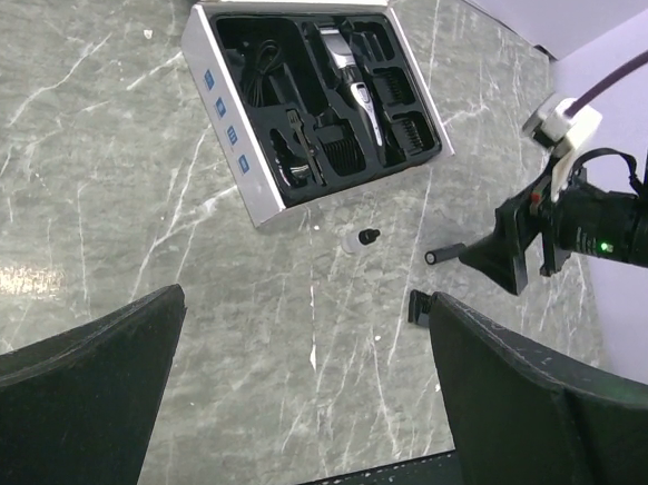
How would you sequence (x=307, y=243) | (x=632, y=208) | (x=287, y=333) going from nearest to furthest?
1. (x=632, y=208)
2. (x=287, y=333)
3. (x=307, y=243)

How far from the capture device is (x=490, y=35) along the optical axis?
0.79m

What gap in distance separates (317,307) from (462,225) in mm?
277

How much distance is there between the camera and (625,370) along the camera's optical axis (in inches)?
30.23

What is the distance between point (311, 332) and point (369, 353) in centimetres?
7.8

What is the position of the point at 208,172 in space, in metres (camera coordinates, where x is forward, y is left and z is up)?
(0.429, 0.114, 0.068)

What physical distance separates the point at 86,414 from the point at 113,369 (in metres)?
0.01

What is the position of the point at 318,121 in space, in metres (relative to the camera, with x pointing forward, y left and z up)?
(0.464, 0.005, 0.128)

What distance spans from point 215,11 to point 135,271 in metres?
0.25

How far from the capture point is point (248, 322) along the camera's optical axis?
0.42 m

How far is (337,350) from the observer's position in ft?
1.51

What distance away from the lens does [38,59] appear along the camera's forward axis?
0.37 m

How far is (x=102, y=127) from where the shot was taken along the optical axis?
1.259 feet

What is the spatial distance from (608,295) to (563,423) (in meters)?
0.89

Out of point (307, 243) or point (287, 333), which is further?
point (307, 243)

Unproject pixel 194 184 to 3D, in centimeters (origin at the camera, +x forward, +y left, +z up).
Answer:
(41.8, 12.5, 5.6)

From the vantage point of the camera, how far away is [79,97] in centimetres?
37.9

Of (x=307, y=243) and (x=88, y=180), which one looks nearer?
(x=88, y=180)

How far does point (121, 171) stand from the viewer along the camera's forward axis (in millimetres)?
384

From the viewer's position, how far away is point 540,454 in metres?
0.07

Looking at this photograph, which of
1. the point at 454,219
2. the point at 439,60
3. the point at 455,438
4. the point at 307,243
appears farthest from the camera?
the point at 439,60

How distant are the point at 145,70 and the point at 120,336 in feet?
1.27

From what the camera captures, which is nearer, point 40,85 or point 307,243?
point 40,85
